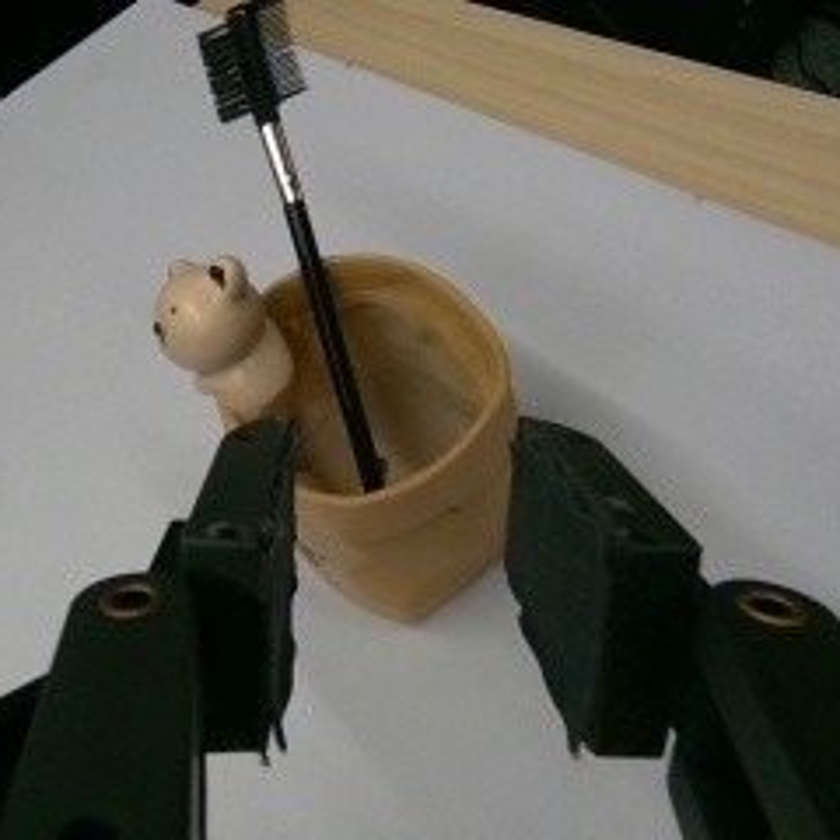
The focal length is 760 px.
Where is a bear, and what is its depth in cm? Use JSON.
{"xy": [218, 334], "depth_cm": 17.2}
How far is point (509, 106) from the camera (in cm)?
38.2
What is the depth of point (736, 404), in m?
0.23
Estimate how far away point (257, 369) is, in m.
0.18
